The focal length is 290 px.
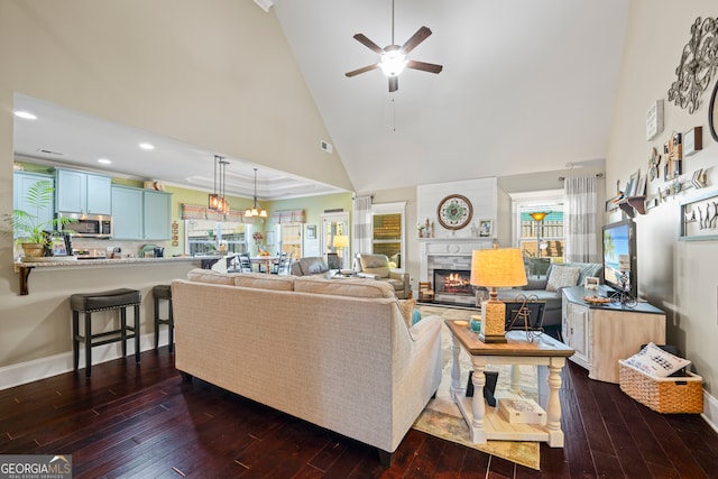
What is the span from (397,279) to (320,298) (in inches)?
165

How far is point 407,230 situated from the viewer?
6.86 meters

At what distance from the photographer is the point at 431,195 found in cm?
645

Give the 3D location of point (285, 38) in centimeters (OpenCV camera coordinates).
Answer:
(-120, -327, 477)

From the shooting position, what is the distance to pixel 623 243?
9.64ft

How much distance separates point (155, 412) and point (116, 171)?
5.68 m

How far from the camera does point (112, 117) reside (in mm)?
2965

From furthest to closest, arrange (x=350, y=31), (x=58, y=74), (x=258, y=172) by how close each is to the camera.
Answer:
(x=258, y=172) → (x=350, y=31) → (x=58, y=74)

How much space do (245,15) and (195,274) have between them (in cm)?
366

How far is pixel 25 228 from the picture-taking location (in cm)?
262

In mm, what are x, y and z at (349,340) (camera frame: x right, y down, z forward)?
(-56, 588, 1706)

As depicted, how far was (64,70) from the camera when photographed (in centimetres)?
267

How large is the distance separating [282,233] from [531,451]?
28.4ft

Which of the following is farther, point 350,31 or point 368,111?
point 368,111

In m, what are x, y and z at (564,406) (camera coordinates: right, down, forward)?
(1.62, 1.32, 2.31)

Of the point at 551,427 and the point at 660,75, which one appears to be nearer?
the point at 551,427

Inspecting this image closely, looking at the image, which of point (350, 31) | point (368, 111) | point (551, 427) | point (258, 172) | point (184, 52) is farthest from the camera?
point (258, 172)

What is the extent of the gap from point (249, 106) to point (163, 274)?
2.68 m

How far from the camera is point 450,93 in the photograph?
481 centimetres

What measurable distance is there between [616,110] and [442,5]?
289cm

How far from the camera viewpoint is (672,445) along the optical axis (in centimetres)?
183

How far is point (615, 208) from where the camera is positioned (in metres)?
4.28

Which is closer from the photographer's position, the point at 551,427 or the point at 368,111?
the point at 551,427
